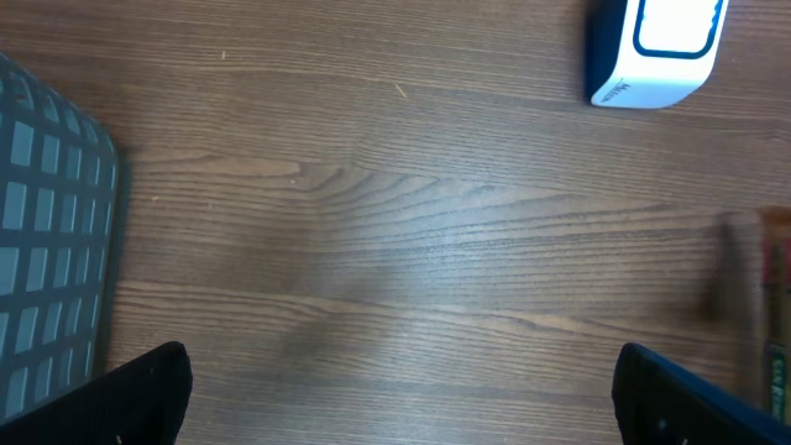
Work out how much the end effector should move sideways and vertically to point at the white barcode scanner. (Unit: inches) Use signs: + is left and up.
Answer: (-8.7, 2.4)
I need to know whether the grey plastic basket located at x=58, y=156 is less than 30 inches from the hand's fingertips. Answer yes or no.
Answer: yes
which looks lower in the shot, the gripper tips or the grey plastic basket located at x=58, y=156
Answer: the gripper tips
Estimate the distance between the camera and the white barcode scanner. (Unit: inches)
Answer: 13.6
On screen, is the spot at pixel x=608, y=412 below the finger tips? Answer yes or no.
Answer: yes
